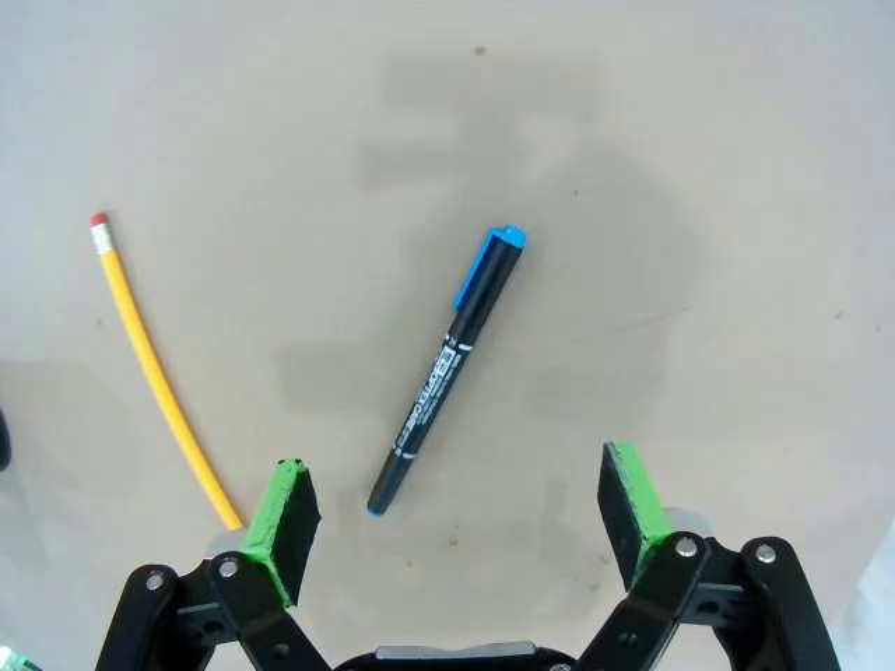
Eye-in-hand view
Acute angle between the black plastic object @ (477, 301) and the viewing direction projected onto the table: 23 degrees
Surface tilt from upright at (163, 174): 90 degrees
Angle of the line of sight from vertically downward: 19 degrees
